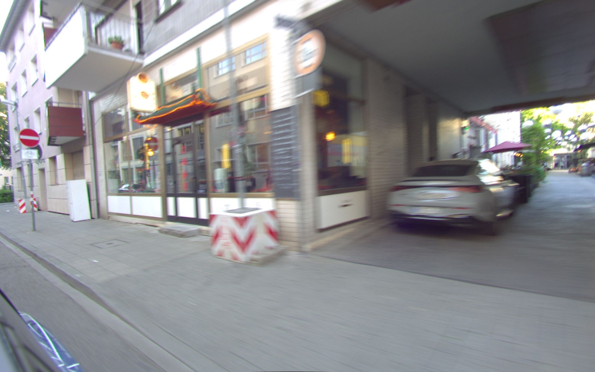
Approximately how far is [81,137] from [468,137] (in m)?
17.2

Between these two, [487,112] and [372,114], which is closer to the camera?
[372,114]

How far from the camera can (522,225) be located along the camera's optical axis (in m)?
6.39

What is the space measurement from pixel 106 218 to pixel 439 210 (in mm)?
10874

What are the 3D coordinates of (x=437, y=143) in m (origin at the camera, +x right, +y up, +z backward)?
(5.40, 1.53, -11.57)

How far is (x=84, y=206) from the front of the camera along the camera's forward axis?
11551mm

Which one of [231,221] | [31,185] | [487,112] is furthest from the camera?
[31,185]

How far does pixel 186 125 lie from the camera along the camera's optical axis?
8.41 metres

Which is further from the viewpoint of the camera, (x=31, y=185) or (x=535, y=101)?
(x=31, y=185)

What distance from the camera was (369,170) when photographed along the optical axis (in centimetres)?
690

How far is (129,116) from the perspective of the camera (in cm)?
989

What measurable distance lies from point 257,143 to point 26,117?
1992 centimetres

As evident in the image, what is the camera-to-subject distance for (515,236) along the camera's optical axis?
553 centimetres

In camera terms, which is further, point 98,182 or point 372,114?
point 98,182

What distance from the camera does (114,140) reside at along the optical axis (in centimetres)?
1087

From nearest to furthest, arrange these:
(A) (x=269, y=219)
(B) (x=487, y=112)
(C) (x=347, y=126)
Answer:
(A) (x=269, y=219)
(C) (x=347, y=126)
(B) (x=487, y=112)

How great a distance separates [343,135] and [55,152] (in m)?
14.5

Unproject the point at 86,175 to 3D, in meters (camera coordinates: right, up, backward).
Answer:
(-7.90, 0.34, -11.82)

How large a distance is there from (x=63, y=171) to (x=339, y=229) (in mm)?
13757

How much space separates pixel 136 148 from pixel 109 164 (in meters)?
1.70

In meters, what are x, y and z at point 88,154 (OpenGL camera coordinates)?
(-7.60, 1.09, -11.52)

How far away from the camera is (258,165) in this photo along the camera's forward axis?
6.43 meters

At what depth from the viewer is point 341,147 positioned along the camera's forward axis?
6.94 m
